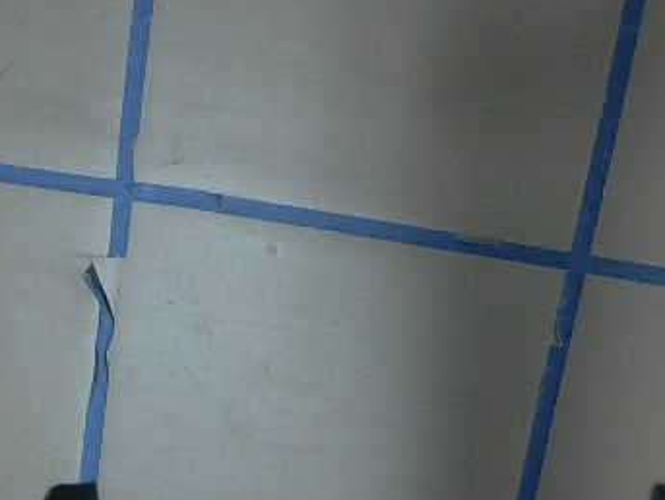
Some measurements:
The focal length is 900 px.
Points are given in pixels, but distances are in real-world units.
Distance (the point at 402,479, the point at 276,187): 178 mm
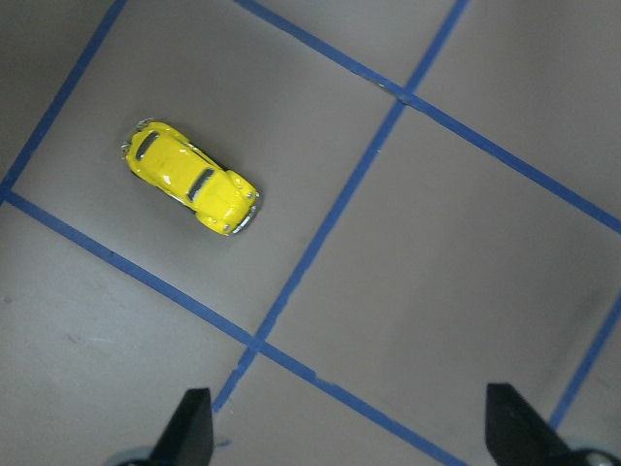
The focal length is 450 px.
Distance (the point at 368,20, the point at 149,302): 298 mm
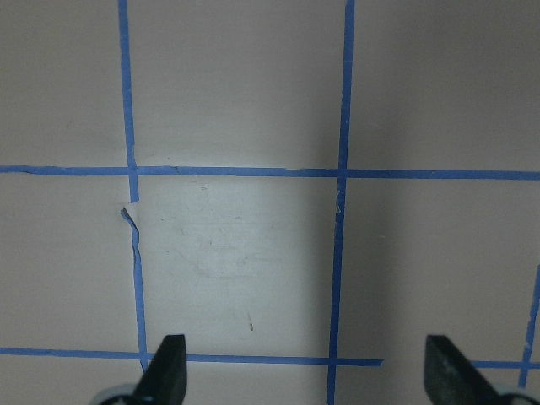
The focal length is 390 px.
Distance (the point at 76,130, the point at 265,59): 229 mm
